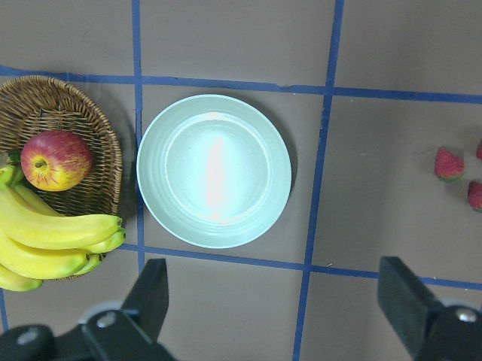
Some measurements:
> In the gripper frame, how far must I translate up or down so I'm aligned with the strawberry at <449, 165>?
Just 4mm up.
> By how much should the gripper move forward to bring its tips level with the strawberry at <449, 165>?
Approx. 254mm.
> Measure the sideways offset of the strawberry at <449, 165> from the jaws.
Probably 214mm right.
